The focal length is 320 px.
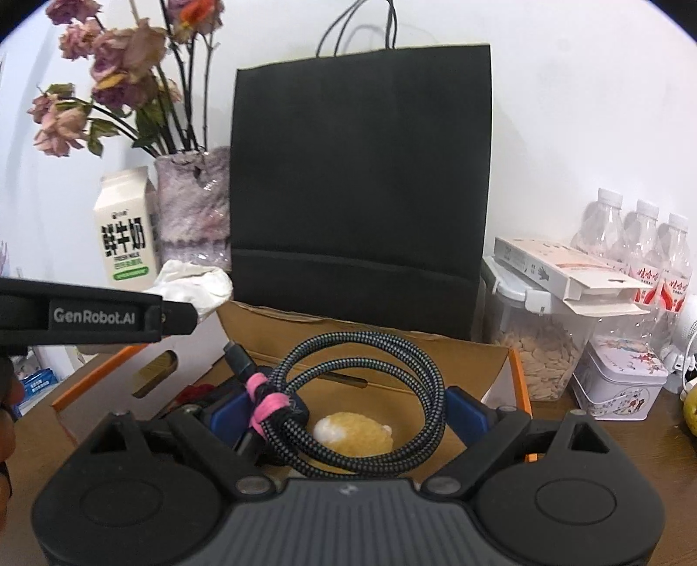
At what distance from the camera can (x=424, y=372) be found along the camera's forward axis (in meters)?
0.150

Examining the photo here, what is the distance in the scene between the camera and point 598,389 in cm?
24.7

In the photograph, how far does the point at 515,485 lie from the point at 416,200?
23.3 cm

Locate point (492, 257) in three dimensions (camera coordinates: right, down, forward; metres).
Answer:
(0.151, -0.060, 0.316)

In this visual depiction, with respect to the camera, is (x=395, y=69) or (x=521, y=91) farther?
(x=521, y=91)

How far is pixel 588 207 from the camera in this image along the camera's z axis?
0.961 feet

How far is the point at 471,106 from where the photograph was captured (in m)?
0.193

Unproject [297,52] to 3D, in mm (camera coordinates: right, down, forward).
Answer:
(-66, -331, 305)

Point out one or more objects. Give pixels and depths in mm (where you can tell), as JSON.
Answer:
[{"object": "tin", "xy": [619, 388], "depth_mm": 232}, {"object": "seed container", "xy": [536, 344], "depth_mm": 265}, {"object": "black paper bag", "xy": [362, 183], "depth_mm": 258}, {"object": "coiled braided cable", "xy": [362, 383]}]

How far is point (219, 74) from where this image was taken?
33.9cm

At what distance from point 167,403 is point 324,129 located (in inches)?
11.71

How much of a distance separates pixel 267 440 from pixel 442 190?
0.700 ft

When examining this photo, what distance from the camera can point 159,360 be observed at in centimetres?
27.4

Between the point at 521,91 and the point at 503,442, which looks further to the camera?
the point at 521,91

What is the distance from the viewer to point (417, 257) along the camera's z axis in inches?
10.46

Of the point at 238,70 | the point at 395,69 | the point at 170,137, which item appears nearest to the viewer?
the point at 395,69

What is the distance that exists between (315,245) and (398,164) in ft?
0.354

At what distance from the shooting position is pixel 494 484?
2.09 inches
